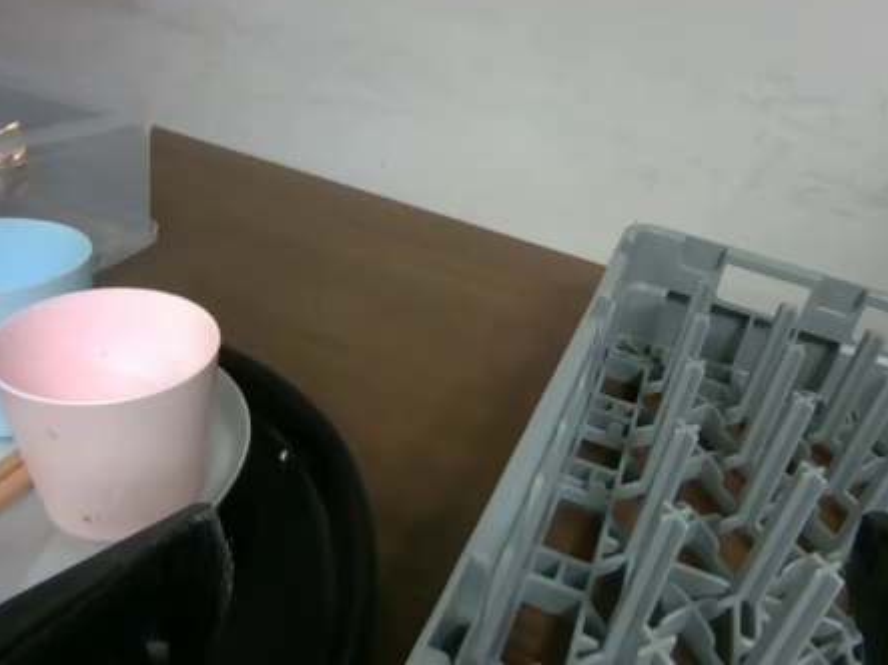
[request] sideways + vertical offset from gripper axis to the plate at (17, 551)
Say it as you would aloud.
[reply] left: twenty-one centimetres, down: thirteen centimetres
[request] What's the camera depth reading for the plate? Say it as you would aloud.
[reply] twenty-six centimetres
